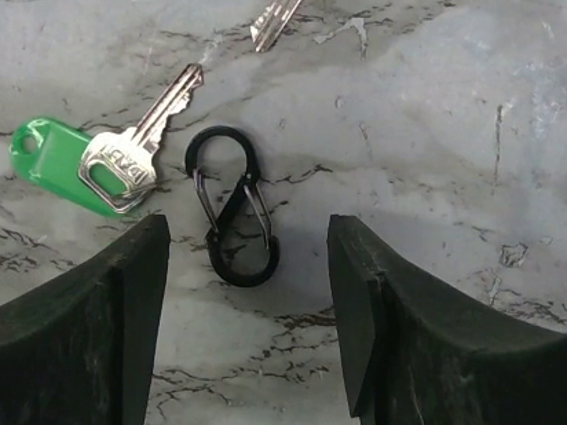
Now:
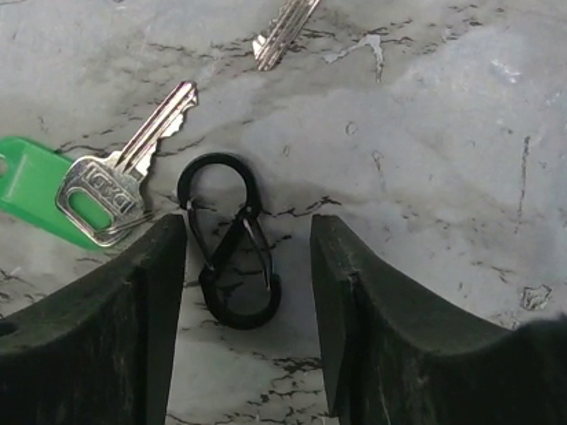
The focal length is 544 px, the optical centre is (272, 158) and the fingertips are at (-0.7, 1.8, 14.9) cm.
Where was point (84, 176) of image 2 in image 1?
[103, 150]
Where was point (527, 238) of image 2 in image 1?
[503, 199]
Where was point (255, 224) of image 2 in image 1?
[254, 190]
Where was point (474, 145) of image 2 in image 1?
[451, 114]
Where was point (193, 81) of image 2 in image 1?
[198, 64]
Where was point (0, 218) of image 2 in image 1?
[29, 190]
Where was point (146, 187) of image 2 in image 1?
[158, 159]
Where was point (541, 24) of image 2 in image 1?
[508, 3]
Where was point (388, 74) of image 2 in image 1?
[372, 52]
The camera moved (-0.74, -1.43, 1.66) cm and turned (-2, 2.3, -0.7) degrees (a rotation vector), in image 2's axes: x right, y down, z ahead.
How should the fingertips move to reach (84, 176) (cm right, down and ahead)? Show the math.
In image 1: (103, 150)
Lens distortion: small
Corrected for the turn = (103, 150) rotated by (2, -2.3, 0.7) degrees = (79, 129)
Disparity in y = 129 − 176 = -47 px
Pixels from centre = 129 − 158 = -29 px
Depth = (focal length × move down − pixels from centre × move ahead) ÷ disparity = (544 × (-1.43) − (-29) × 1.66) ÷ (-47) = (-777.92 − (-48.14)) ÷ (-47) = -729.78 ÷ (-47) = 15.5 cm
Right of the camera = (x − centre x) × depth ÷ focal length = (84 − 272) × 15.5 ÷ 544 = -5.4 cm
Down from the camera = (y − centre y) × depth ÷ focal length = (176 − 158) × 15.5 ÷ 544 = 0.5 cm
Offset = (right, down, depth) − fingertips = (-5.4, 0.5, 15.5) − (-0.7, 1.8, 14.9) = (-4.7, -1.3, 0.6) cm
Between the fingers? maybe
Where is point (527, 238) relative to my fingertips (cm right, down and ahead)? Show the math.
In image 1: (503, 199)
Lens distortion: small
Corrected for the turn = (503, 199) rotated by (2, -2.3, 0.7) degrees = (477, 182)
Disparity in y = 182 − 238 = -56 px
Pixels from centre = 182 − 158 = 24 px
Depth = (focal length × move down − pixels from centre × move ahead) ÷ disparity = (544 × (-1.43) − 24 × 1.66) ÷ (-56) = (-777.92 − 39.84) ÷ (-56) = -817.76 ÷ (-56) = 14.6 cm
Right of the camera = (x − centre x) × depth ÷ focal length = (527 − 272) × 14.6 ÷ 544 = 6.8 cm
Down from the camera = (y − centre y) × depth ÷ focal length = (238 − 158) × 14.6 ÷ 544 = 2.1 cm
Offset = (right, down, depth) − fingertips = (6.8, 2.1, 14.6) − (-0.7, 1.8, 14.9) = (7.5, 0.3, -0.3) cm
Between the fingers? no
